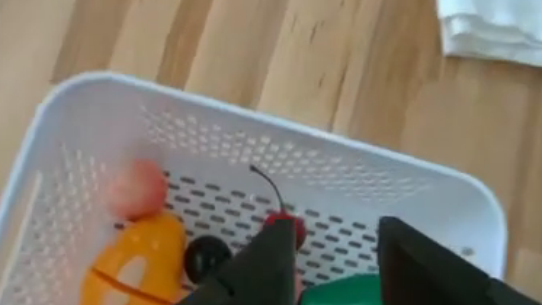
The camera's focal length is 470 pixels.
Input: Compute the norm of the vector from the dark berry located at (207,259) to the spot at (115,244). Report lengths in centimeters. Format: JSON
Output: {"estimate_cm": 4.5}
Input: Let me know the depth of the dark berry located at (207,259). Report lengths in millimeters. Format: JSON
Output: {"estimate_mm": 240}
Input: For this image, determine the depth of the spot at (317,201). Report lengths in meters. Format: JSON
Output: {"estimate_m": 0.268}
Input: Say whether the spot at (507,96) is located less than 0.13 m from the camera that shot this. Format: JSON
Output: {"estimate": false}
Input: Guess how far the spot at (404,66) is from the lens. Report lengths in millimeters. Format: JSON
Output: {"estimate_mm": 293}
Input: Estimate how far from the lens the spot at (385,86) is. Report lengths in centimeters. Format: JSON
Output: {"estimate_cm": 28.9}
